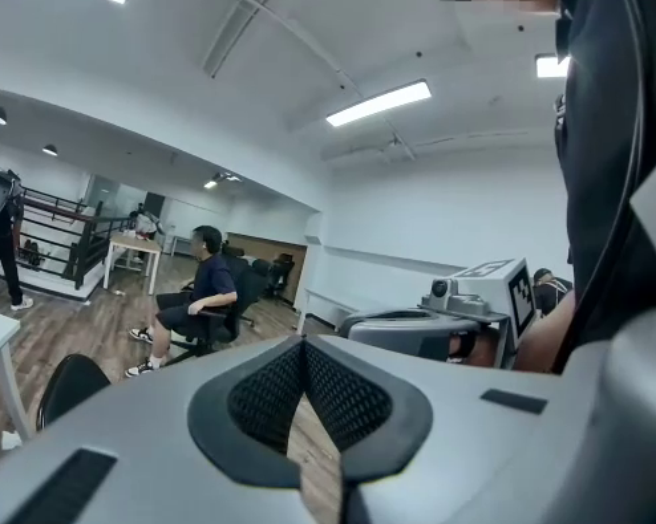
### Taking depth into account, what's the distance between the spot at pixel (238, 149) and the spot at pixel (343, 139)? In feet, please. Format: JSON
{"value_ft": 5.8}

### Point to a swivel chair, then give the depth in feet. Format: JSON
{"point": [252, 284], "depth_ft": 5.9}

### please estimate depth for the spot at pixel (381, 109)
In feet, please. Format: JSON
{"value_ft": 5.5}

